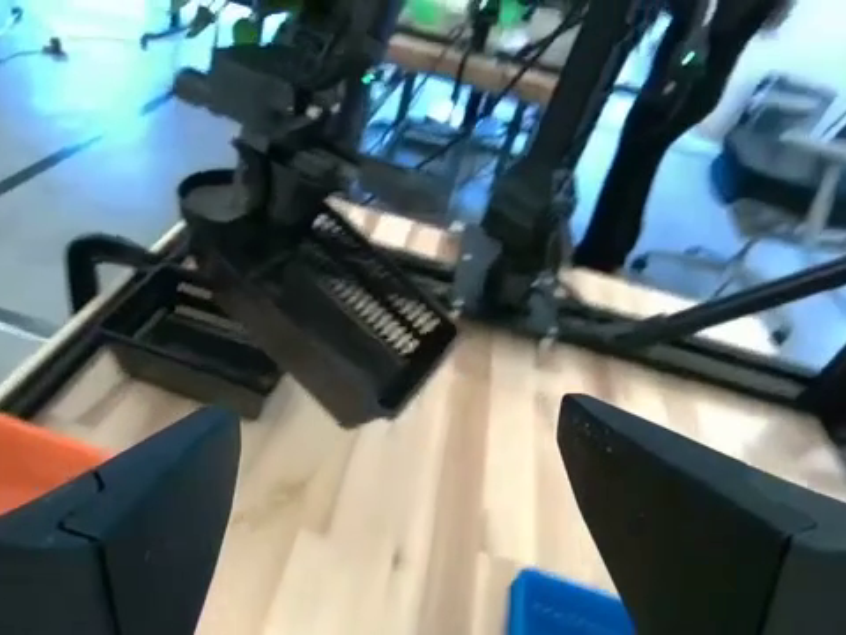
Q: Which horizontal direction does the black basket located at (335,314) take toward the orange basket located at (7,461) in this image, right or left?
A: Left.
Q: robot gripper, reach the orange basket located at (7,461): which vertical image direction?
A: Down.
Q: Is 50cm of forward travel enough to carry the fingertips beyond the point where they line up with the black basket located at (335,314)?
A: Yes.
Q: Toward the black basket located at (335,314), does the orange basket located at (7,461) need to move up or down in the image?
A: Up.
